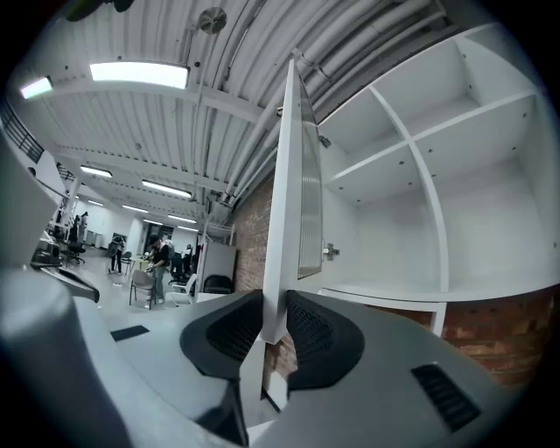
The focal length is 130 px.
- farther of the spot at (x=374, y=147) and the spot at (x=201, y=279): The spot at (x=201, y=279).
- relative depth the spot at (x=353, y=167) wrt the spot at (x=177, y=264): -3.2 metres.
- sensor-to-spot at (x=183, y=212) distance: 4.1 metres.
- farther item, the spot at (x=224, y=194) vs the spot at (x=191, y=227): The spot at (x=191, y=227).
